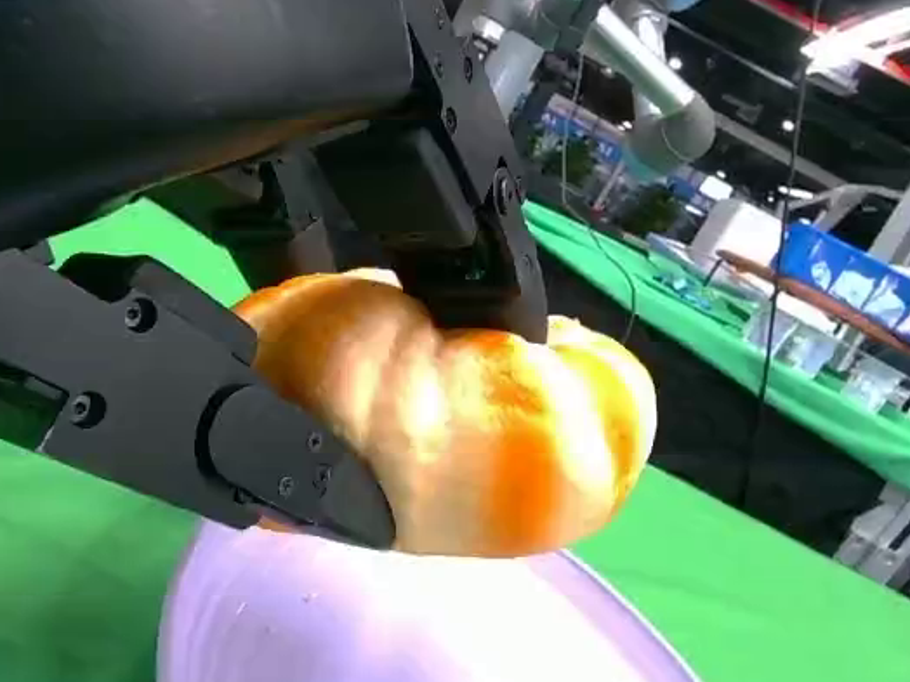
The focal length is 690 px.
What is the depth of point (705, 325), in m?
0.830
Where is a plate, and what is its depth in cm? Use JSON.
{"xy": [275, 616], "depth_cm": 20.8}
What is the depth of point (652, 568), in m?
0.365
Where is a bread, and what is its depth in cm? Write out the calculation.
Location: (504, 443)
Endpoints: (398, 547), (454, 332)
Size in pixels = sqrt((454 - 398)**2 + (547 - 332)**2) = 222 px
Physical size ~ 4.3 cm
Distance from the camera = focal length * physical size / size in pixels = 690 * 4.3 / 222 = 13.4 cm
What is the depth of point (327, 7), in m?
0.078
